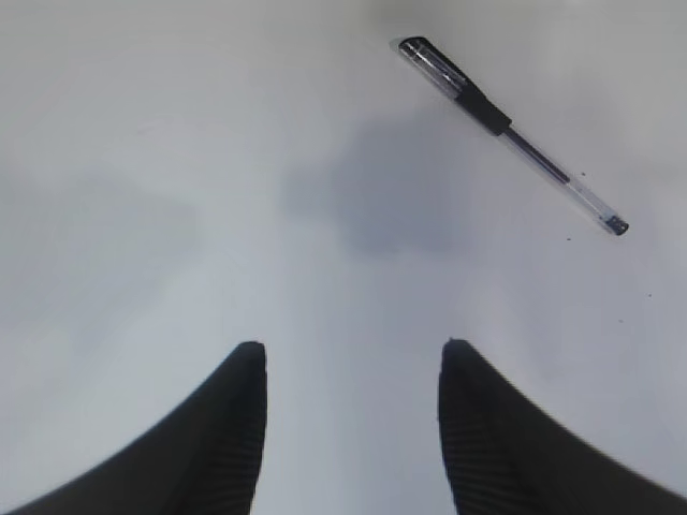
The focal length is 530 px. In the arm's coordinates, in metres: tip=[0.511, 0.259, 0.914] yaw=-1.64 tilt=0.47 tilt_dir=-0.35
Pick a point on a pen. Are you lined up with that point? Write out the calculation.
Pen: at (415, 48)
Where the gripper would land: (309, 327)
Error right in the image: about 0.051 m
Error up in the image: about 0.140 m
Image right, in the arm's axes = (cos(yaw), sin(yaw)) = (cos(-1.64), sin(-1.64)) = (-0.069, -0.998)
Image up, in the arm's axes = (-sin(yaw), cos(yaw)) = (0.998, -0.069)
Move = error right * image right + error up * image up = 0.051 * (-0.069, -0.998) + 0.140 * (0.998, -0.069) = (0.136, -0.061) m
New position = tip + move = (0.511, 0.259) + (0.136, -0.061) = (0.647, 0.198) m
Length of the move = sqrt(0.136^2 + (-0.061)^2) = 0.149 m
Lined up (within 0.02 m)? 0.149 >= 0.02, so no
